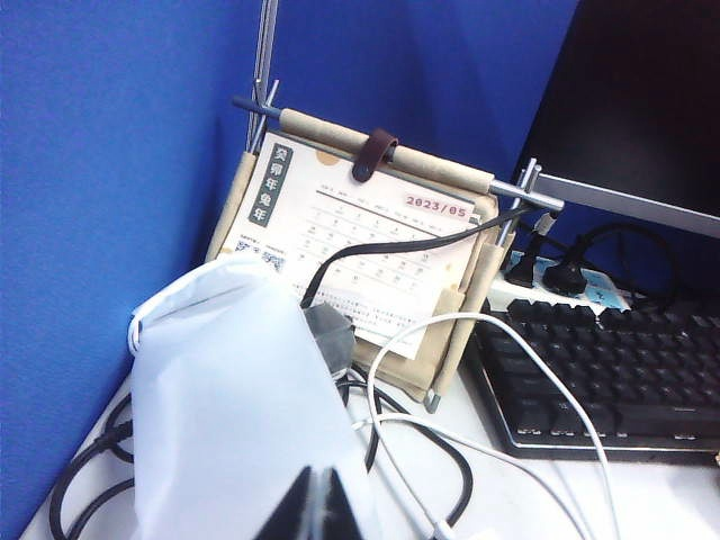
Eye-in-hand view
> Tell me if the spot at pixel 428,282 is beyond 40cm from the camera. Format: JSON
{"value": false}
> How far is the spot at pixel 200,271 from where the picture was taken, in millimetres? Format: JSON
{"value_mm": 320}
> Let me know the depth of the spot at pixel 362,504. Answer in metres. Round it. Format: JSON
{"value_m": 0.21}
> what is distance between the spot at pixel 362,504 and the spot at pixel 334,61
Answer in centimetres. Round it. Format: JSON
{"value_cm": 41}
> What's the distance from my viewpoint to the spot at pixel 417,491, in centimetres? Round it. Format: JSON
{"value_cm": 29}
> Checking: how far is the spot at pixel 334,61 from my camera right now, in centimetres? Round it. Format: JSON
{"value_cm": 49}
